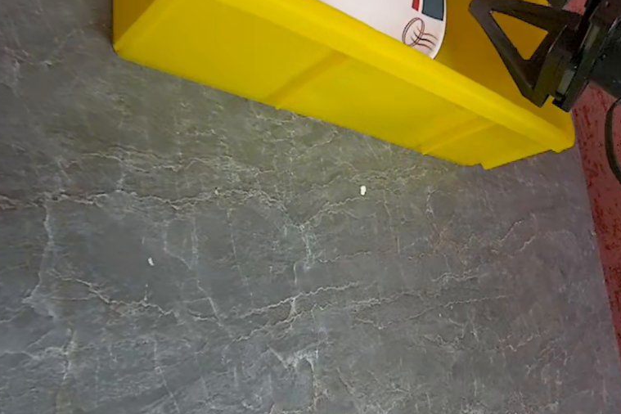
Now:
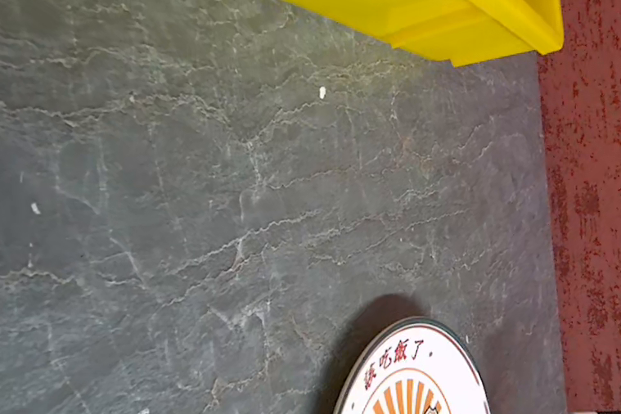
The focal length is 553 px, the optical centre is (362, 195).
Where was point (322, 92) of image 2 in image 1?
[363, 190]
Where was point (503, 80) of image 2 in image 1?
[544, 182]
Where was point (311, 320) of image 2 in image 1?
[354, 371]
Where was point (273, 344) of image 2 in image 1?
[321, 386]
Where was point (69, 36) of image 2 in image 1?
[177, 151]
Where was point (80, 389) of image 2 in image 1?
[173, 391]
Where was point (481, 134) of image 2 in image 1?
[522, 229]
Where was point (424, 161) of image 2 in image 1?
[461, 249]
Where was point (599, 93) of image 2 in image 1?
out of view
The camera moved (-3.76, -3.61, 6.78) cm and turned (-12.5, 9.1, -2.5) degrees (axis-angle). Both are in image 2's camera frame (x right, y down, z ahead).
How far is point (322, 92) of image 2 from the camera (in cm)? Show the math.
In image 1: (363, 190)
Lens distortion: small, but non-square pixels can throw off triangulation
Depth by eye: about 31.6 cm
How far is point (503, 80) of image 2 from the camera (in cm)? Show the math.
In image 1: (544, 182)
Lens distortion: small, but non-square pixels can throw off triangulation
Depth by eye: about 58.2 cm
